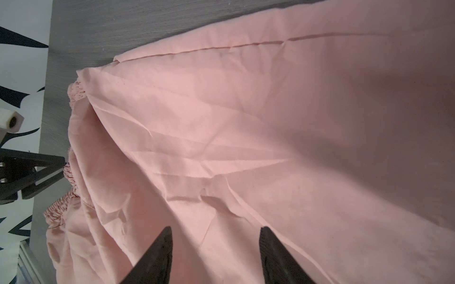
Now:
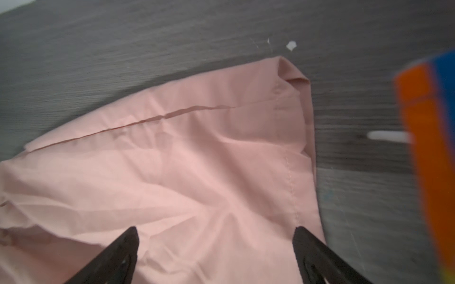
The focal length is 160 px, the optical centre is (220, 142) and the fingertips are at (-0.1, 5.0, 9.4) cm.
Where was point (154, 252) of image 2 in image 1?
[215, 192]
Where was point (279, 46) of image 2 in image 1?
out of view
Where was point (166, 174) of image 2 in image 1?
[268, 107]
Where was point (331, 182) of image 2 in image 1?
out of view
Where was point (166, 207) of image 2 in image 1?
[245, 148]
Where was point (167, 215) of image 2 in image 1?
[243, 158]
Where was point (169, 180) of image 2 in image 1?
[269, 114]
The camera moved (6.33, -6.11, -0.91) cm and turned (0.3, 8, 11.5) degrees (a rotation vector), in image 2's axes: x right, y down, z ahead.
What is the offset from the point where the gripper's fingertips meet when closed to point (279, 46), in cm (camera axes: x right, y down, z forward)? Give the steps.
In image 1: out of view, so can't triangulate
Estimated depth ≈ 13.7 cm
Right of the camera ≈ 5.1 cm
Down from the camera ≈ -7.7 cm
Offset = (right, down, depth) - fingertips = (5.1, -7.7, 13.7) - (-0.1, 5.0, 9.4) = (5.2, -12.7, 4.3) cm
Is that point where the fingertips would close? no
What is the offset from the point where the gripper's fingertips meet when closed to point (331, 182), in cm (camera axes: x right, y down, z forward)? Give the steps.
In image 1: out of view, so can't triangulate
Estimated depth ≈ 12.9 cm
Right of the camera ≈ 9.0 cm
Down from the camera ≈ 3.0 cm
Offset = (right, down, depth) - fingertips = (9.0, 3.0, 12.9) - (-0.1, 5.0, 9.4) = (9.1, -2.0, 3.5) cm
Is that point where the fingertips would close? no
